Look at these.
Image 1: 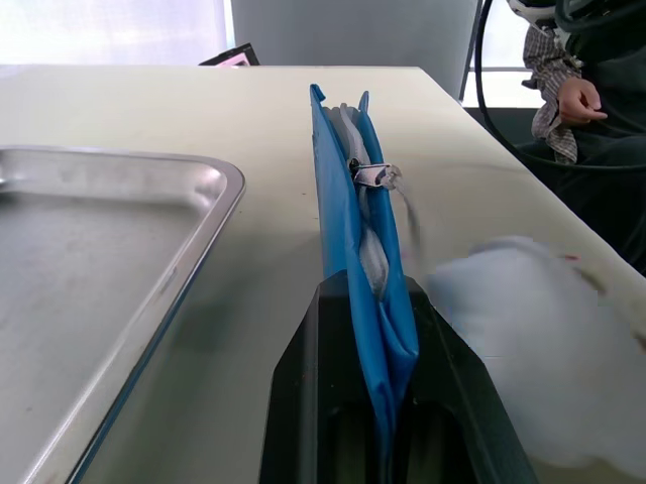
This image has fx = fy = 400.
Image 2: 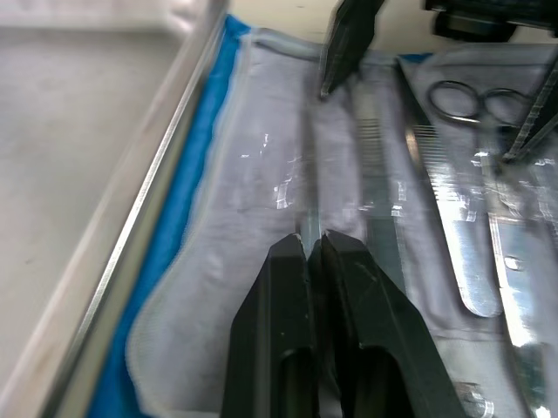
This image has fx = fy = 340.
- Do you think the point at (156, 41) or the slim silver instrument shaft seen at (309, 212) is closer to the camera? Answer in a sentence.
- That's the slim silver instrument shaft seen at (309, 212).
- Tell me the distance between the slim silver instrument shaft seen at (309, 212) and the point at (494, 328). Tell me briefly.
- Best guess: 5.9 cm.
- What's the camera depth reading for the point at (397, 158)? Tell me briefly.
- 12.2 cm, roughly.
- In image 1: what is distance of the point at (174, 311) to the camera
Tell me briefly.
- Maybe 15.8 cm.
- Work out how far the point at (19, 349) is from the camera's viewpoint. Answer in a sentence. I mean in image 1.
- That's 17.1 cm.
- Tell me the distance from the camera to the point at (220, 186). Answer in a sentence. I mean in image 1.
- Its depth is about 24.7 cm.
